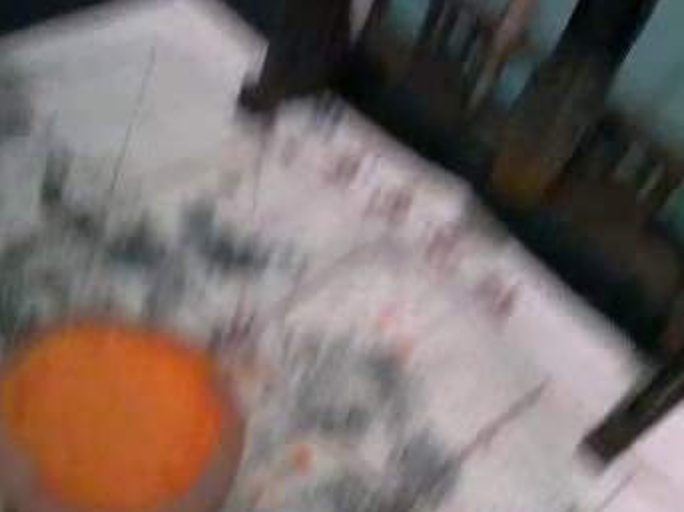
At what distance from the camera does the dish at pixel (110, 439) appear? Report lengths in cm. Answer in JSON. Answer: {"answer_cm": 27.3}
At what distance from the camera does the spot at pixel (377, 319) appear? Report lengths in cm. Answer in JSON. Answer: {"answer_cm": 34.9}
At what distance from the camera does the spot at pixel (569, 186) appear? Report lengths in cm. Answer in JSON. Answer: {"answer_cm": 34.9}
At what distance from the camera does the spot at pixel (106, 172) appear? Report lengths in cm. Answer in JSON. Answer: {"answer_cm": 38.6}
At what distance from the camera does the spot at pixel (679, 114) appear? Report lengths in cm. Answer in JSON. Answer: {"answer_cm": 43.4}
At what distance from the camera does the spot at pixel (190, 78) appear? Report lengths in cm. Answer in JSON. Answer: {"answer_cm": 45.1}
